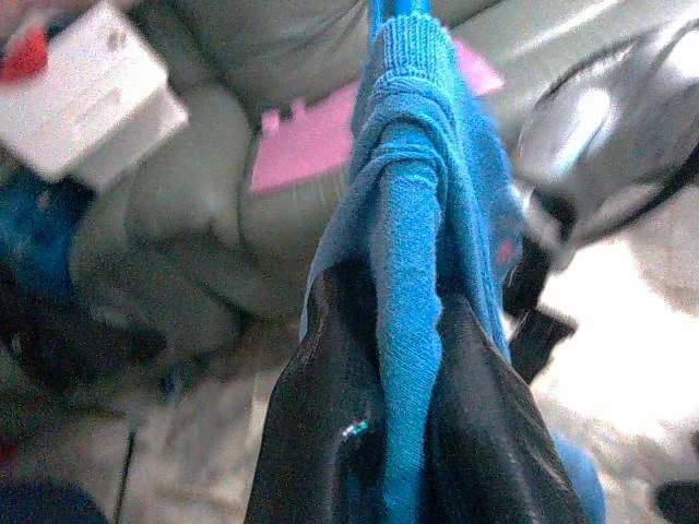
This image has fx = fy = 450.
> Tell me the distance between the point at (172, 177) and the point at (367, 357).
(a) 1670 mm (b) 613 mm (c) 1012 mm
(c)
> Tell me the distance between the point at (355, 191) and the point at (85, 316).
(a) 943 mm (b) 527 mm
(a)
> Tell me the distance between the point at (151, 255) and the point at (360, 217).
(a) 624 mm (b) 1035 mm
(b)
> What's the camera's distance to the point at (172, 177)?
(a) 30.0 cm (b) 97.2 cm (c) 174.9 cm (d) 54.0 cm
(b)
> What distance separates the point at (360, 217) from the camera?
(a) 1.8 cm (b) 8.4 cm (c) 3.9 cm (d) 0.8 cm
(b)
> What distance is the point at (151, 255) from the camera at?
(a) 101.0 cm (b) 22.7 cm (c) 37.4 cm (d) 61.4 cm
(a)
